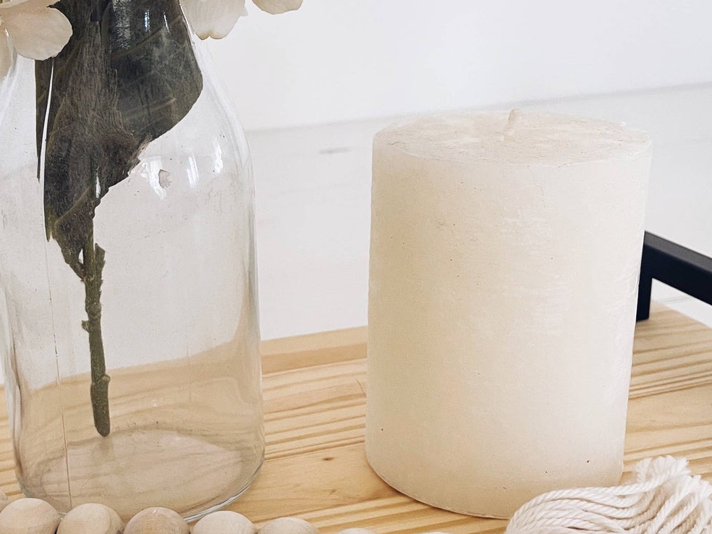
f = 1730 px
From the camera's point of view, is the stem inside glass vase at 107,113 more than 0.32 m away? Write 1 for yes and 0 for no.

1

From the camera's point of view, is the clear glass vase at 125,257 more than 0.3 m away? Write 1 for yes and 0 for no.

1

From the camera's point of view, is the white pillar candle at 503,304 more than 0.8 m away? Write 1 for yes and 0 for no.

0

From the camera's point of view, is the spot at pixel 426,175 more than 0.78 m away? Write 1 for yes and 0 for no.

0

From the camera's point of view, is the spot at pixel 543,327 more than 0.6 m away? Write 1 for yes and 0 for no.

0

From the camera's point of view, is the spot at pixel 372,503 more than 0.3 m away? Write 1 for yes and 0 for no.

1

